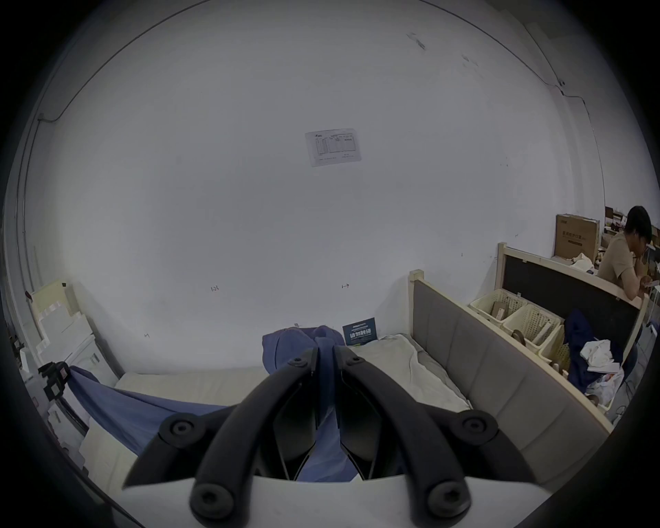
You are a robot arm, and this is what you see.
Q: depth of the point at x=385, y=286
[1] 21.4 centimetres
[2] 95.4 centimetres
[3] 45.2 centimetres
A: 2
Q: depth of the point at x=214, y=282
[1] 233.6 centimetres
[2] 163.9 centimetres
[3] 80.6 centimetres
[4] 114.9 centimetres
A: 3
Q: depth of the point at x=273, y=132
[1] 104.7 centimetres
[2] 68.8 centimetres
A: 2
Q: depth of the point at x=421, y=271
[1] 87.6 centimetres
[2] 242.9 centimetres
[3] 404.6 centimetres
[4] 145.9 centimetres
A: 1
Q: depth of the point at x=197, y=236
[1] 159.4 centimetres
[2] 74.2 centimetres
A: 2
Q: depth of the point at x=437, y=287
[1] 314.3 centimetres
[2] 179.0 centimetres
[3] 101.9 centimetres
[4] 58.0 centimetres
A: 3
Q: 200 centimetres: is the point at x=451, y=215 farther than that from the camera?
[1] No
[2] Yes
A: 1
